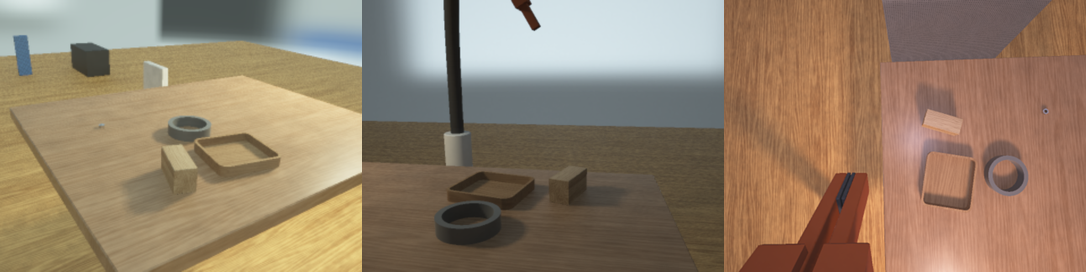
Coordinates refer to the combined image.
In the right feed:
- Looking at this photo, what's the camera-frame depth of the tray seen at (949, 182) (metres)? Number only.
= 0.427
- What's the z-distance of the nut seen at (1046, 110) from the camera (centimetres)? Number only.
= 43.9
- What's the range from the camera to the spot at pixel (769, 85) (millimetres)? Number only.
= 1105
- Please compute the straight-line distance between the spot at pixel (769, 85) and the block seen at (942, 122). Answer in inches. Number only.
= 48.7
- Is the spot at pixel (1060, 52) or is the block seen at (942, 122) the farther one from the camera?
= spot at pixel (1060, 52)
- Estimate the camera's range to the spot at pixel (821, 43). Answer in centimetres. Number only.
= 112.5
